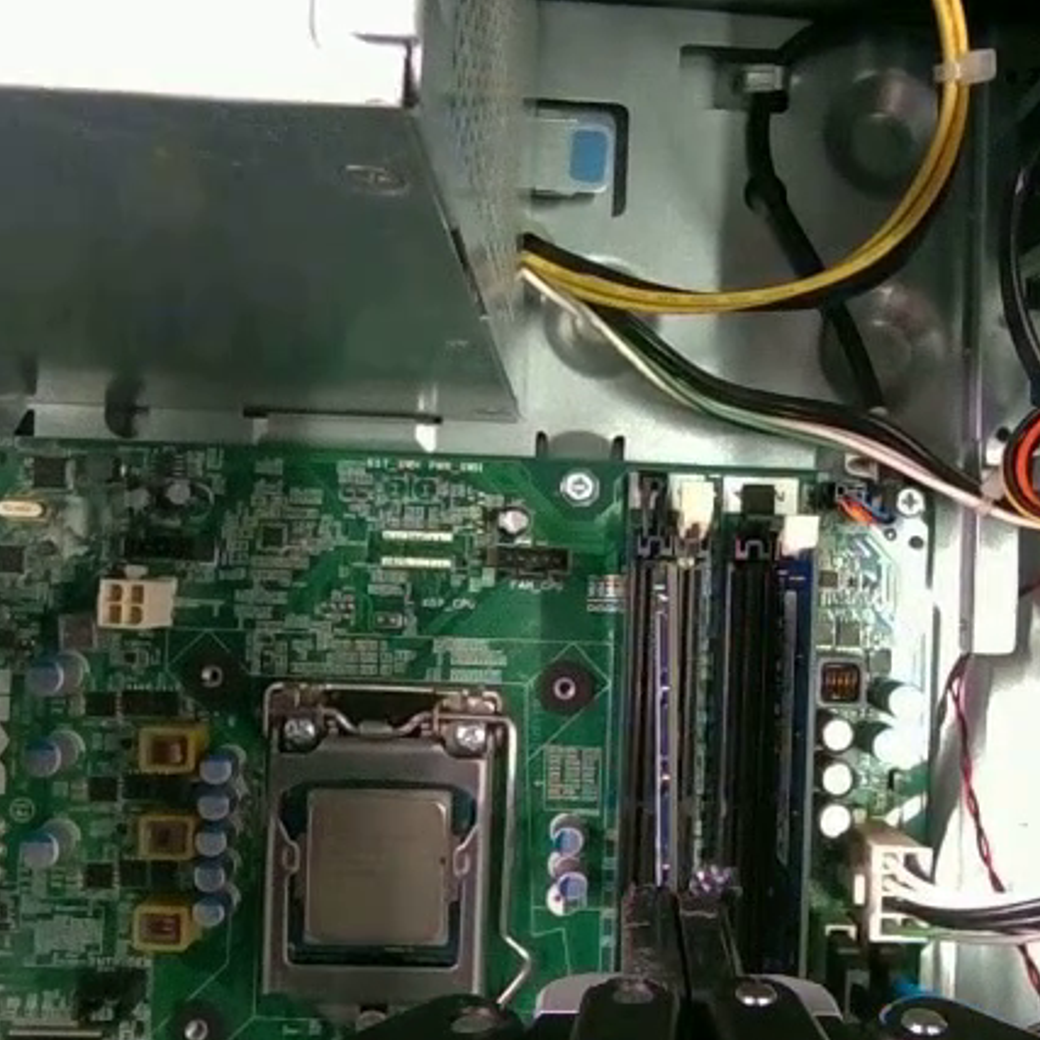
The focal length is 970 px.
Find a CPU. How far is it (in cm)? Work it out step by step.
Pixel: (376, 863)
Edges: (376, 787), (376, 946)
Span in pixels = 946 - 787 = 159 px
Actual span ≈ 3.3 cm
Depth = focal length * actual span / span in pixels = 970 * 3.3 / 159 = 20.1 cm
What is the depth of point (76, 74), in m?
0.07
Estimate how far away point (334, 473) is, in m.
0.21
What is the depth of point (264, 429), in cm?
21.2
